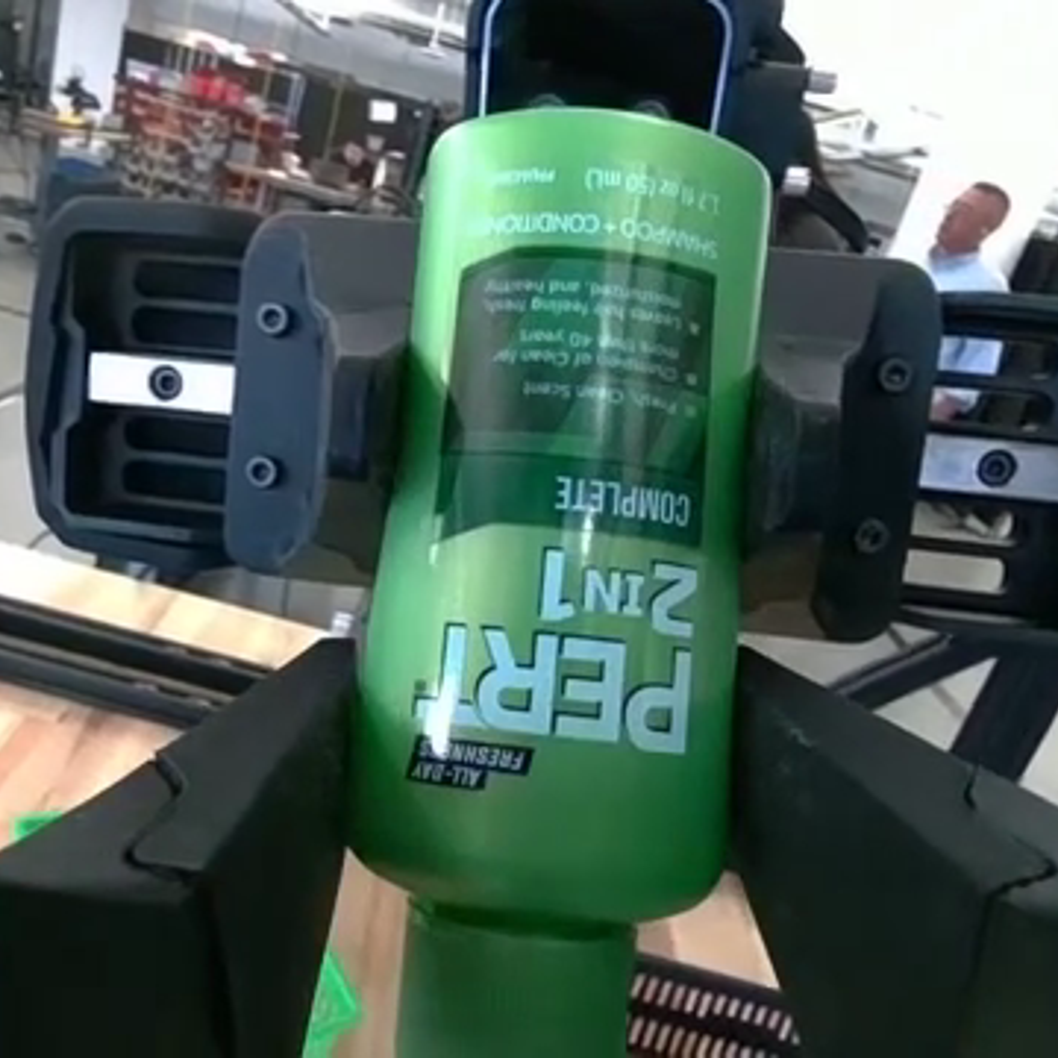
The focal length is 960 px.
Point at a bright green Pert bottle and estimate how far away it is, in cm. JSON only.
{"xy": [551, 633], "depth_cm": 9.0}
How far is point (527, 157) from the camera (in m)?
0.098
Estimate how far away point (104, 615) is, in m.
0.738
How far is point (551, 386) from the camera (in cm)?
9.4
